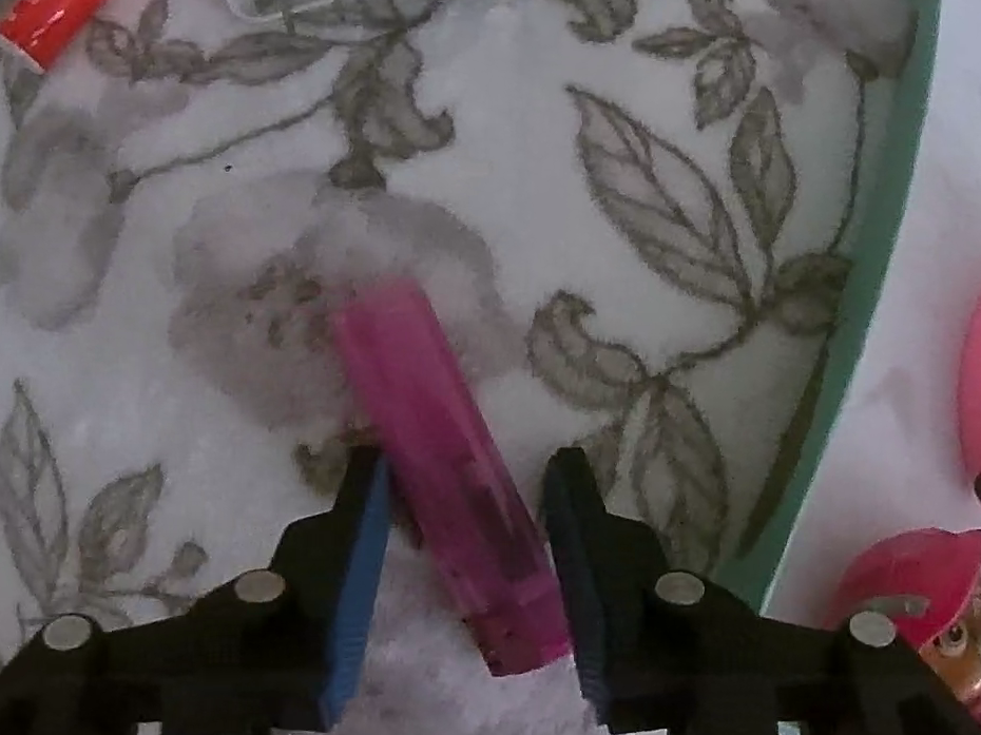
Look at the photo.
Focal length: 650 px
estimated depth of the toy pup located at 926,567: 87 millimeters
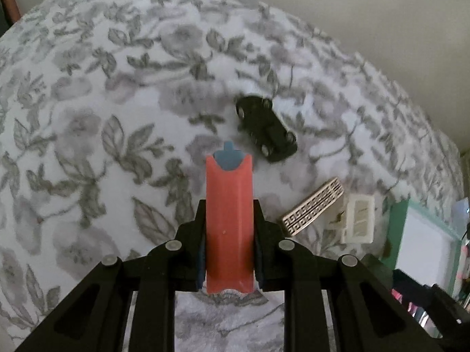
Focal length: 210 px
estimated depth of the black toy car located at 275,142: 184 millimeters
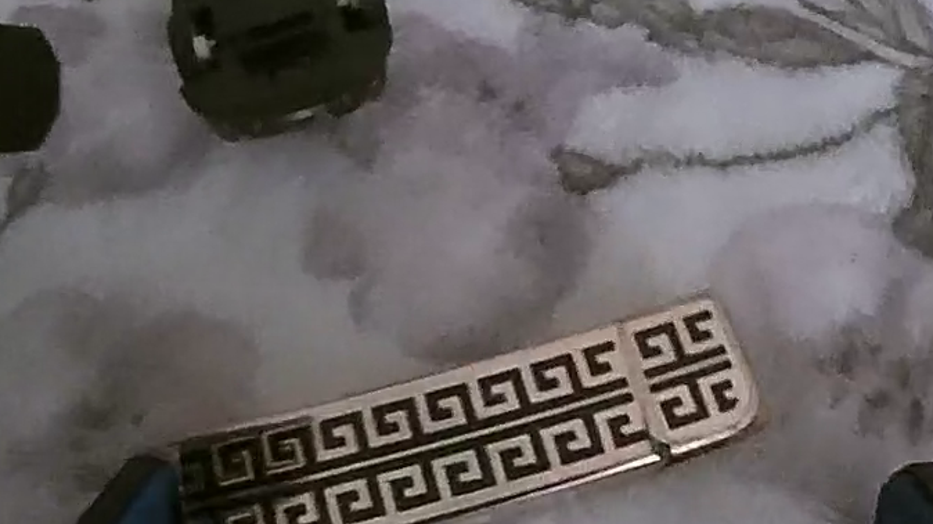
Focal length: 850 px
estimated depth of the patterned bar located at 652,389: 110 millimeters
